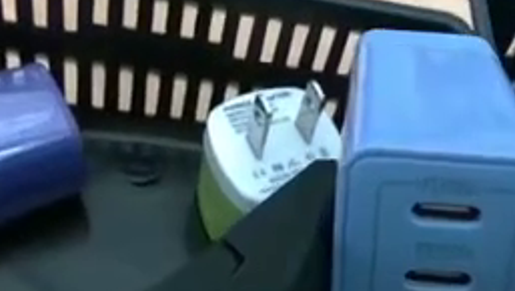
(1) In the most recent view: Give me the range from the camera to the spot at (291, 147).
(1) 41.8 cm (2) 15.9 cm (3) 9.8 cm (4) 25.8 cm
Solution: (2)
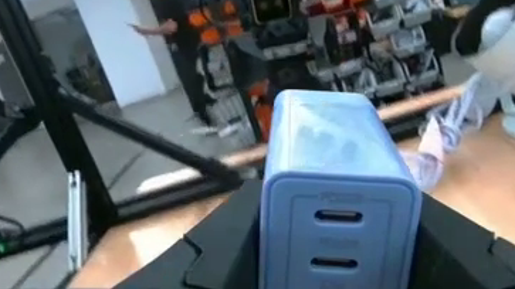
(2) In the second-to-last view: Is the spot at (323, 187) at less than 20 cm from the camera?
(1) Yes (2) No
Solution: (1)
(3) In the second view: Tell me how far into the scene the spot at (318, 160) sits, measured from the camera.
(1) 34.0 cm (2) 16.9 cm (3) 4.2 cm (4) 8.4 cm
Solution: (4)
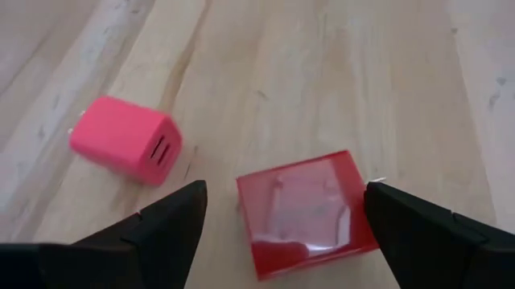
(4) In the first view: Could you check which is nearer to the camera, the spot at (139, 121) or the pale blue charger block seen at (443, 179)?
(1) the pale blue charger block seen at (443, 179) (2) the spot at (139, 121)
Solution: (1)
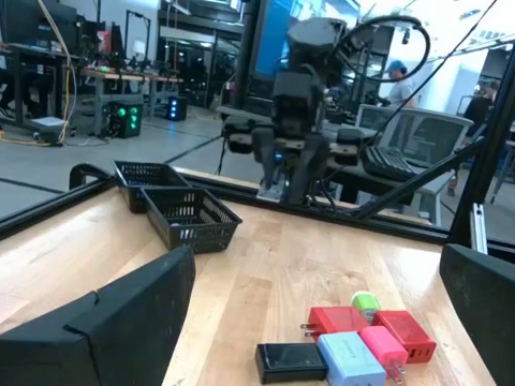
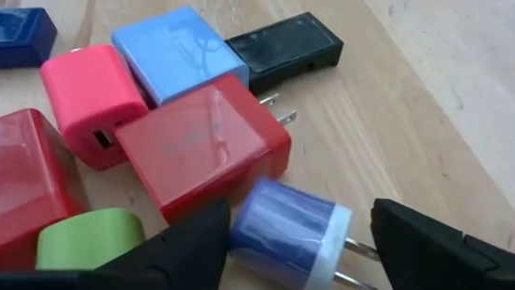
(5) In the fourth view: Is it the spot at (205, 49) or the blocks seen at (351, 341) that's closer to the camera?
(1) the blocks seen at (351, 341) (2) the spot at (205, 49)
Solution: (1)
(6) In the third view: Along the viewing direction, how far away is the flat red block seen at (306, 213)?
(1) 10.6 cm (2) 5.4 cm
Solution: (1)
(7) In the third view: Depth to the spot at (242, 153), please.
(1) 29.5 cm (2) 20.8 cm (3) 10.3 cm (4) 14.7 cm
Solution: (4)
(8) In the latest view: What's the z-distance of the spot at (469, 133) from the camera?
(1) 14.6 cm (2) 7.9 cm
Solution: (1)
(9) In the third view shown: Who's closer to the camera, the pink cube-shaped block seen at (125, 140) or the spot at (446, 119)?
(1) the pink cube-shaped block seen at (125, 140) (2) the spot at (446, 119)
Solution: (1)
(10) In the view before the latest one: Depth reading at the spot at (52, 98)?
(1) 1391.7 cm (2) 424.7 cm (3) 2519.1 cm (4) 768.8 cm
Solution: (2)
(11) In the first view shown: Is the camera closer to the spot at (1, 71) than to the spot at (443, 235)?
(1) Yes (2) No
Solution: (2)
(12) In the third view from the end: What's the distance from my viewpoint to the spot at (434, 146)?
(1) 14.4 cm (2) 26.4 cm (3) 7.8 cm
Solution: (1)
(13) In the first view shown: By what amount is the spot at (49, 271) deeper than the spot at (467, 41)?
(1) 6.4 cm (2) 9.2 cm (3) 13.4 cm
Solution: (1)
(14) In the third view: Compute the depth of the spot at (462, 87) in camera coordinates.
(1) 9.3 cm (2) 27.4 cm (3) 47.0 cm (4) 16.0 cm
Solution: (4)
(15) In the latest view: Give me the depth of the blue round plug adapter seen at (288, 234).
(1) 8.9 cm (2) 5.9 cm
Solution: (1)
